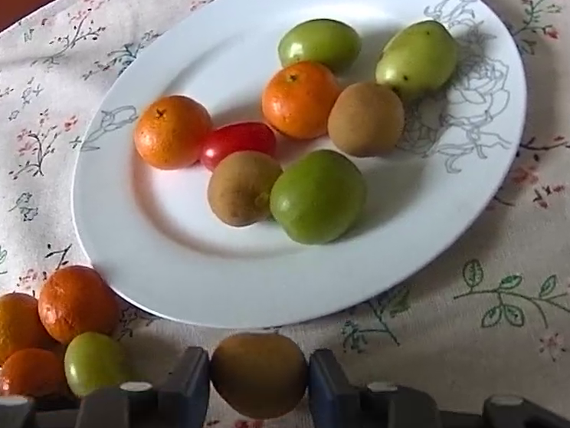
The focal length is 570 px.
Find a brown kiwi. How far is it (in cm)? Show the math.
Location: (257, 373)
Edge pixels: (259, 333), (259, 420)
Apparent size = 420 - 333 = 87 px
Actual size ≈ 2.2 cm
Distance = focal length * actual size / apparent size = 570 * 2.2 / 87 = 14.4 cm
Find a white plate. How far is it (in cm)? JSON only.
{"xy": [417, 264], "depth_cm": 17.1}
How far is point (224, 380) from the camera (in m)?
0.137
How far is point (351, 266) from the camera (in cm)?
18.4
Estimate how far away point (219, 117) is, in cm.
26.0
